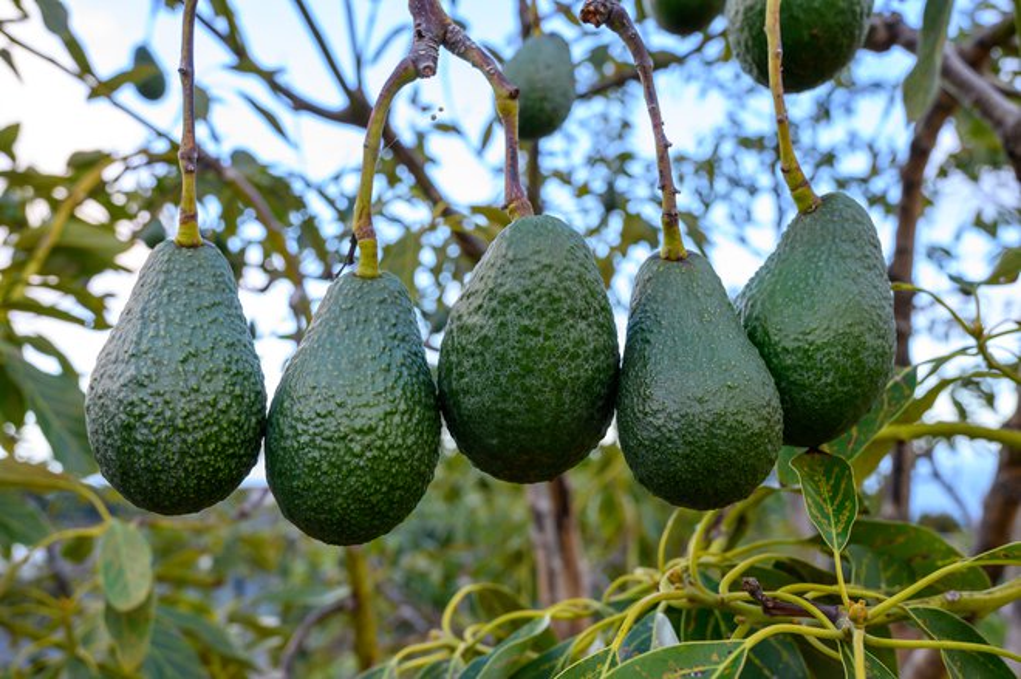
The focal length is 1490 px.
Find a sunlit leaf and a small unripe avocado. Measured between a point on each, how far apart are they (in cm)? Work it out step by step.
Sunlit leaf: at (828, 495), depth: about 59.7 cm
Small unripe avocado: at (353, 415), depth: about 54.3 cm
Difference across the image: about 18.9 cm
Depth difference = 59.7 - 54.3 = 5.4 cm
Distance = sqrt(difference across the image^2 + depth difference^2) = sqrt(18.9^2 + 5.4^2) = 19.7 cm
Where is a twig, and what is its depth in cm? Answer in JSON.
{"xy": [503, 112], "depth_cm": 55.9}
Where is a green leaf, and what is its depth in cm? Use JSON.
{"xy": [905, 557], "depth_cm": 69.2}
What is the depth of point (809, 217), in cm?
59.0
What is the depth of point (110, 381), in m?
0.549
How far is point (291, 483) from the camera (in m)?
0.548
